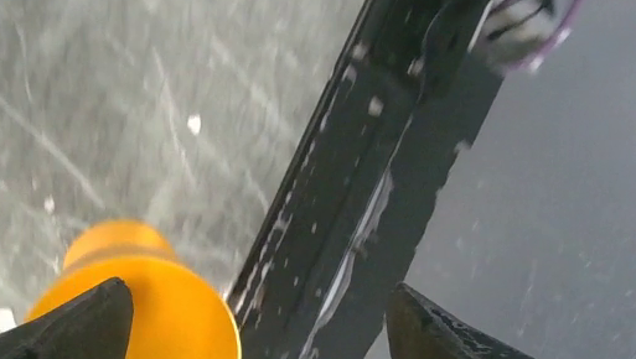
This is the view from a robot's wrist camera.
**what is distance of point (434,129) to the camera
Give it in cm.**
42.6cm

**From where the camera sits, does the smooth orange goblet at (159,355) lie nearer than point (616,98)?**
yes

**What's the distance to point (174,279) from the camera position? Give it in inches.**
7.7in

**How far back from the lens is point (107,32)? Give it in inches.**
13.3in

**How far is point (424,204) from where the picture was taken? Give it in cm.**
42.4cm

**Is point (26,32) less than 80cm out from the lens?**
yes

